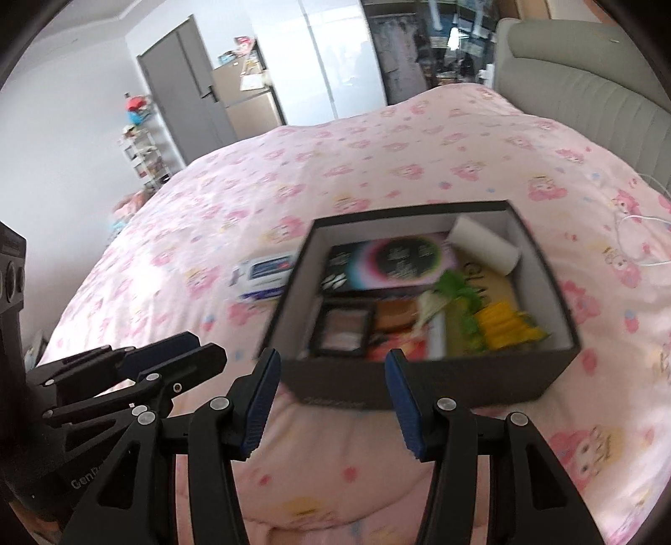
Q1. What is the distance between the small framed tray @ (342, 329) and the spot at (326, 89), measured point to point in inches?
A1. 73.9

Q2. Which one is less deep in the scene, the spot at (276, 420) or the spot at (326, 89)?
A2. spot at (276, 420)

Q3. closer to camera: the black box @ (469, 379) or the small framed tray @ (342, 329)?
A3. black box

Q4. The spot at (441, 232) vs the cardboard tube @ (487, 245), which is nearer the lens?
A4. cardboard tube @ (487, 245)

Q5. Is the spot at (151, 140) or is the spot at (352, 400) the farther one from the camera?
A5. spot at (151, 140)

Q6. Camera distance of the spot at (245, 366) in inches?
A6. 13.3

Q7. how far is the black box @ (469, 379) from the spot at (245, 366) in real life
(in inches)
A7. 11.1

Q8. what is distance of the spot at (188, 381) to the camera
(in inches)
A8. 4.2

